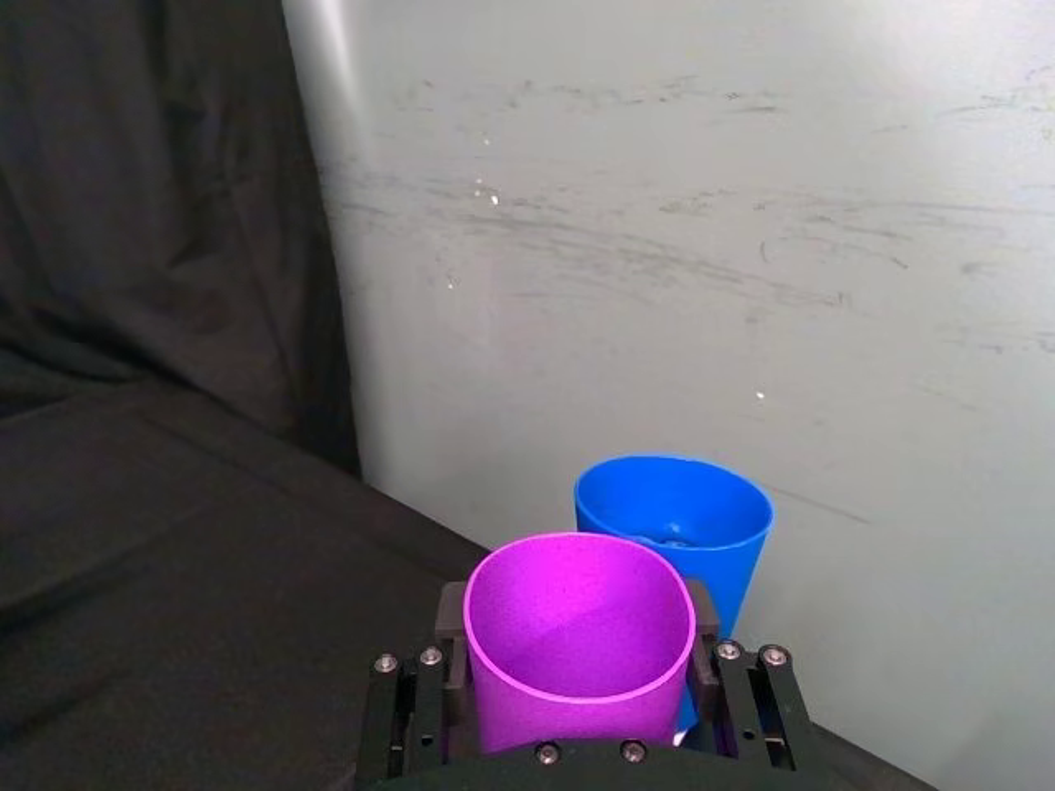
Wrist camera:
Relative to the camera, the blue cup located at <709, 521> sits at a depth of 9 inches.
